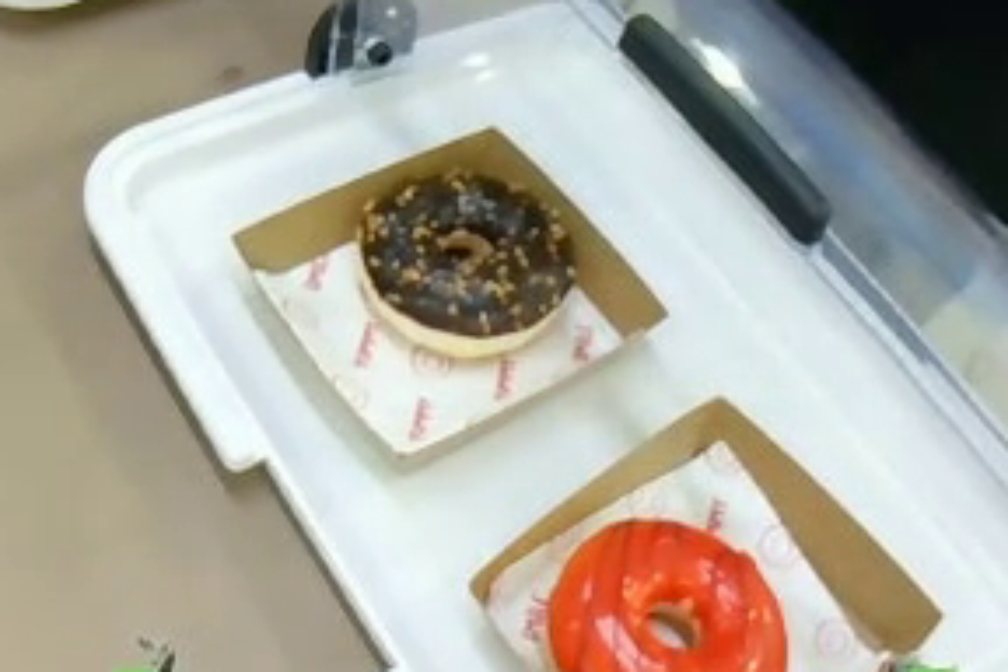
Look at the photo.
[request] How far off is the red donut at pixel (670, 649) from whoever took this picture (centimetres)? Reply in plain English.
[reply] From the viewpoint of this photo, the red donut at pixel (670, 649) is 43.9cm away.
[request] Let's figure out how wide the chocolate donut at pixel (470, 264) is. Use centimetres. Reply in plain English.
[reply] Width-wise, the chocolate donut at pixel (470, 264) comes in at 9.0cm.
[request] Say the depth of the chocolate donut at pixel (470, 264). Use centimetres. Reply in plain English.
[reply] The distance between the lens and the chocolate donut at pixel (470, 264) is 53.6cm.
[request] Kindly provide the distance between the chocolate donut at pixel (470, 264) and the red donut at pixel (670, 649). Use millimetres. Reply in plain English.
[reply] A straight line from the chocolate donut at pixel (470, 264) to the red donut at pixel (670, 649) would be 187mm long.
